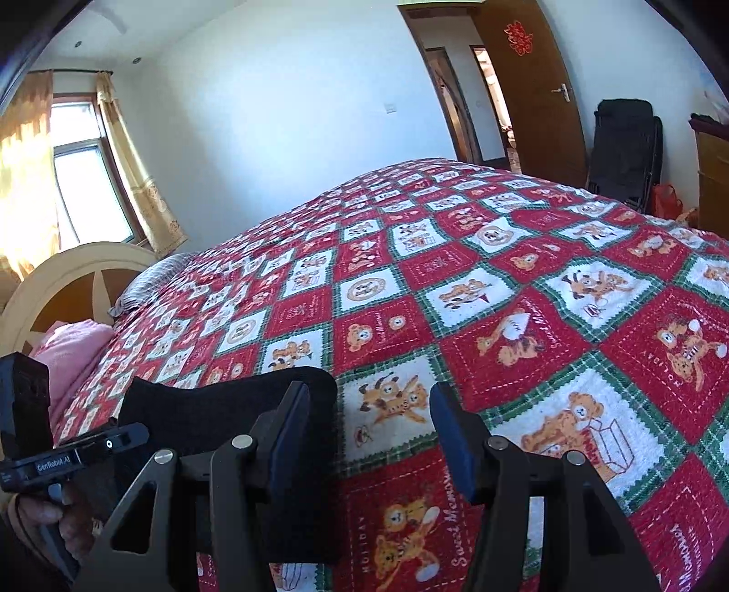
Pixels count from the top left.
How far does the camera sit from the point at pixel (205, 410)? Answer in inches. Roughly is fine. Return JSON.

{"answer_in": 7}

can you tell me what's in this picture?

it's a bedroom seen from a gripper camera, with a big patterned bed, a dark piece of cloth lying on it, a curtained window and an open door in the back.

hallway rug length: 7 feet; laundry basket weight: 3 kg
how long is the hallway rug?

7 feet

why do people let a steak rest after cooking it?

resting helps the meat hold onto its juices so less runs out when you cut it.

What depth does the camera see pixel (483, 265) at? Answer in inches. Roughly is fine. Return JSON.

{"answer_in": 11}

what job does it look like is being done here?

it looks like someone is using a gripper to handle or fold a dark piece of cloth on a bed.

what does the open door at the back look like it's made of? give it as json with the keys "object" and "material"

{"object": "door", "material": "wood"}

